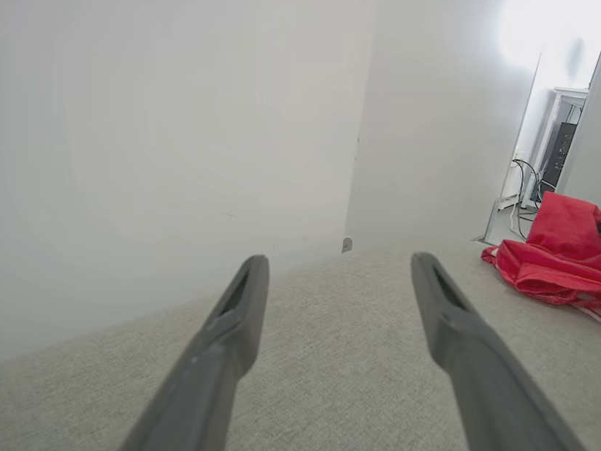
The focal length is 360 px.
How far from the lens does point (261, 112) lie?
0.495 m

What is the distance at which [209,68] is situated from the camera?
1.389 ft

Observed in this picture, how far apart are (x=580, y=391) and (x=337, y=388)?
0.590ft

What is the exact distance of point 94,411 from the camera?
22.1 centimetres

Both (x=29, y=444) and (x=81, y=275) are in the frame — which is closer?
(x=29, y=444)

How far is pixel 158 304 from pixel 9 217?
0.194 m

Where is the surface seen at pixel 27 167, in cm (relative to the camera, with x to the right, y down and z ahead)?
(-24.8, -5.4, 35.1)

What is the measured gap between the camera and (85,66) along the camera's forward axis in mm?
347

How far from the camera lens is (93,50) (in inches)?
13.64

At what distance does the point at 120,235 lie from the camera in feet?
1.414

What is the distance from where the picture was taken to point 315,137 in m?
0.581

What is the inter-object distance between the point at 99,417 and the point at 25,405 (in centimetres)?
4.8

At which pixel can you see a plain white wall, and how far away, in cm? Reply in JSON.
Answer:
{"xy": [95, 104], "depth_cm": 36.6}

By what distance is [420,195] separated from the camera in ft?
2.964

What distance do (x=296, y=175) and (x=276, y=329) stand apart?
325 mm

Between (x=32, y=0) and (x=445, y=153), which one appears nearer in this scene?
(x=32, y=0)

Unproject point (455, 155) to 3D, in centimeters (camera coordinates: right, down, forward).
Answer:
(43.5, -19.8, 96.4)

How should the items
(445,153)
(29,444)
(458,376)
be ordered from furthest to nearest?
1. (445,153)
2. (29,444)
3. (458,376)
